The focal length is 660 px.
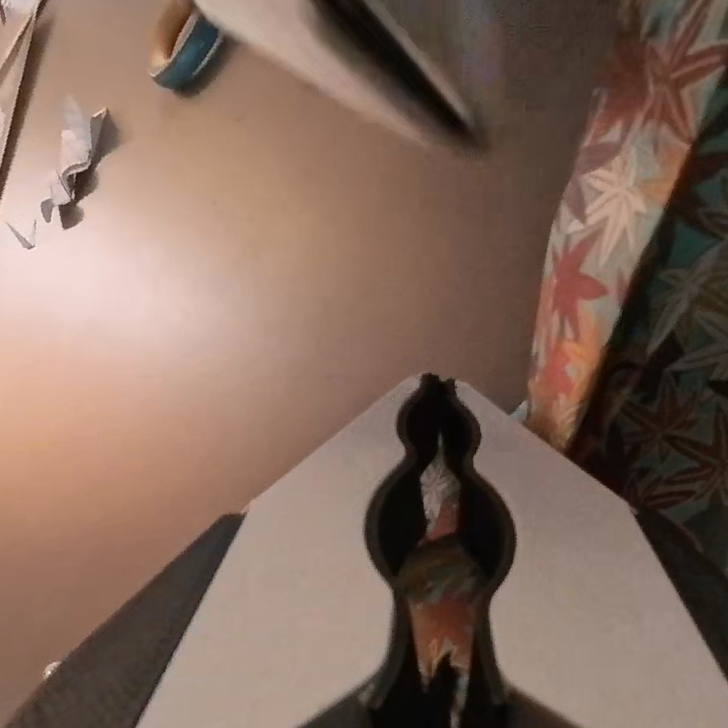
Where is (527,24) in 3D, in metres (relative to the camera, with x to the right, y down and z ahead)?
(0.045, -0.087, 0.184)

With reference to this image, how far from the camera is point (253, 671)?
0.071m

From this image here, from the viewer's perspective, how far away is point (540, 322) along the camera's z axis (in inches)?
4.89

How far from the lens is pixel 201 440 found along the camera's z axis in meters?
0.230

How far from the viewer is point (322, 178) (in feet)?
0.750

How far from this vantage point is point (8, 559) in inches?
11.92

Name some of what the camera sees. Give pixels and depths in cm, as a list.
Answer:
- bench [173, 354]: 26.0 cm

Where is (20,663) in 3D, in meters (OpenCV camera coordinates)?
(-0.134, 0.121, 0.267)

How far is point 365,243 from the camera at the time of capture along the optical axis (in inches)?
7.95

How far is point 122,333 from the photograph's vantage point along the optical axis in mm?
295

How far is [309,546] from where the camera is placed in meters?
0.090
